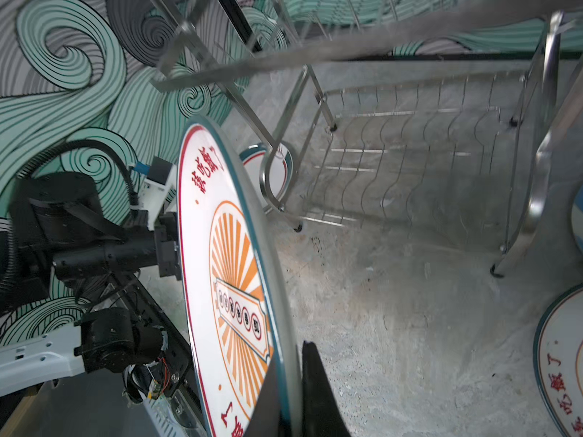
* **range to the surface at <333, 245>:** 43.4 cm.
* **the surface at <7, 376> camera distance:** 33.8 cm.
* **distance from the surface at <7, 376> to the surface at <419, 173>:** 66.0 cm.
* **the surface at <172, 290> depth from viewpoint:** 57.1 cm.
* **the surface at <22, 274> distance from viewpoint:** 26.2 cm.
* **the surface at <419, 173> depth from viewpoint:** 41.3 cm.
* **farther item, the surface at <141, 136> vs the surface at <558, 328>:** The surface at <141, 136>.
